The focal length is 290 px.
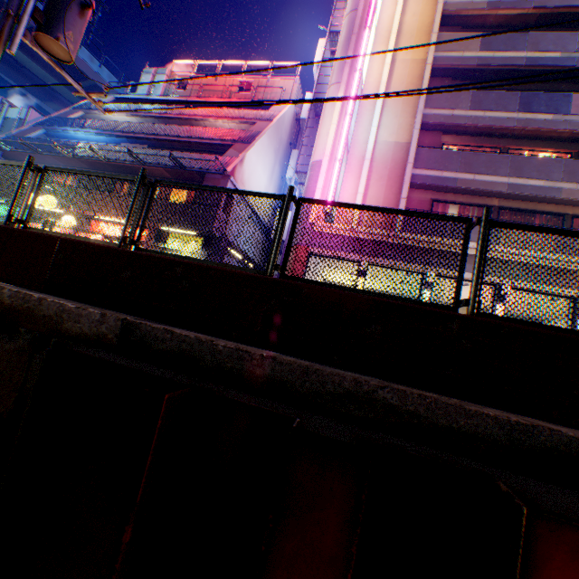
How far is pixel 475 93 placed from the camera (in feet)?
44.5

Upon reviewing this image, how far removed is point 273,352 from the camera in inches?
116

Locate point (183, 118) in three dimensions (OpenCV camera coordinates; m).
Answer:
(-7.75, -12.43, 21.11)

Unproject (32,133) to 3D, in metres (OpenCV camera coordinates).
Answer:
(-17.98, -10.90, 20.22)

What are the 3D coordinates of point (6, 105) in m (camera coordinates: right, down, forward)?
(-22.48, -14.64, 23.02)

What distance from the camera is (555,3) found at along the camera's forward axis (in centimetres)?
1352

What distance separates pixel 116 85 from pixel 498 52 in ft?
145

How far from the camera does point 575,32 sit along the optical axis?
13.2 metres

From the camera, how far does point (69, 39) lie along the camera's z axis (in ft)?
22.1

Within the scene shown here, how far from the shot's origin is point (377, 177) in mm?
14000

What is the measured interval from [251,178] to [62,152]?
10.8 meters

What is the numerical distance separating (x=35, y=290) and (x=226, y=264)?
247 centimetres

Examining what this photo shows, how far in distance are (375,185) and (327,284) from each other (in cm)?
1197

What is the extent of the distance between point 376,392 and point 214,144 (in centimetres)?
1885

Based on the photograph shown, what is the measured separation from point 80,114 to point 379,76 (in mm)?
22884

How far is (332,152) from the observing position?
14695 millimetres

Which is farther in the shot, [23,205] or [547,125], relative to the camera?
[547,125]

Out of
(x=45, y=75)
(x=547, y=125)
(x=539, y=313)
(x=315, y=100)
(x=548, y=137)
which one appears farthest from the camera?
(x=45, y=75)

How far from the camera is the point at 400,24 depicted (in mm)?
15148

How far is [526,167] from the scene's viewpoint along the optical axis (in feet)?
41.2

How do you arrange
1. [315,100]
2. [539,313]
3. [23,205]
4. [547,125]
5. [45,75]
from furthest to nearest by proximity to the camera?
[45,75] → [539,313] → [547,125] → [315,100] → [23,205]

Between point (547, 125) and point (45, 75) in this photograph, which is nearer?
point (547, 125)
